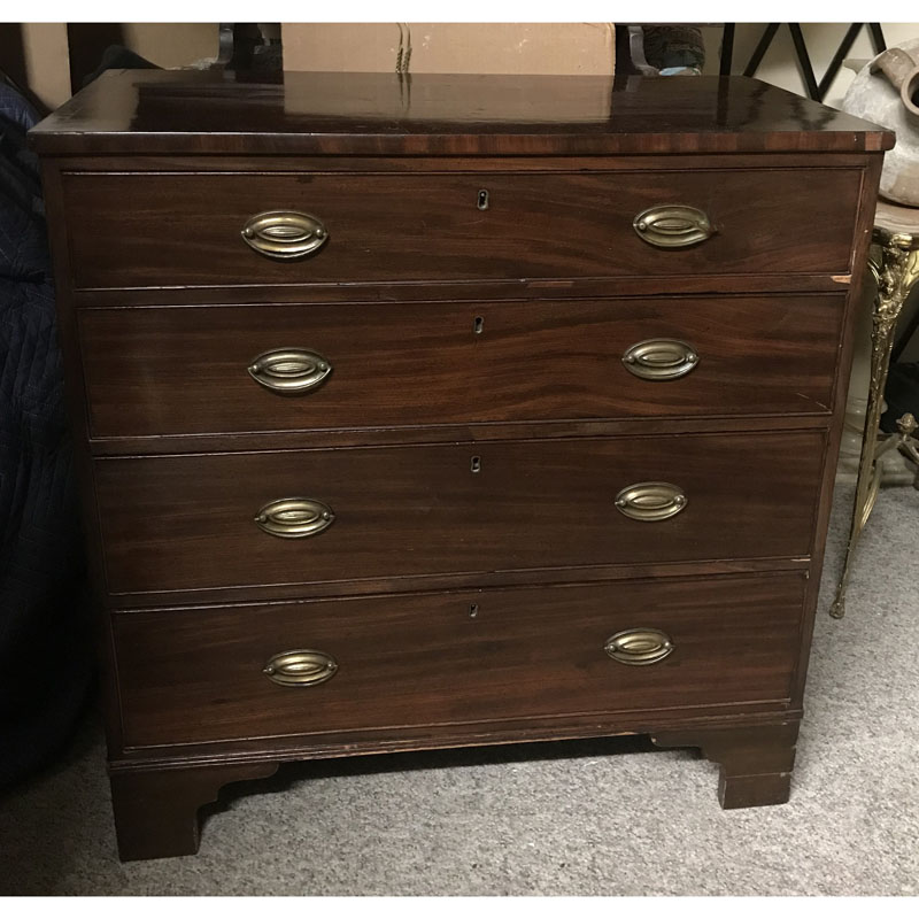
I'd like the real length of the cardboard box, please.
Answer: 46 centimetres
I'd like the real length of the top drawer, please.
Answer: 87 centimetres
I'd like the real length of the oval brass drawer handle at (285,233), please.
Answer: 9 centimetres
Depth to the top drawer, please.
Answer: 194 centimetres
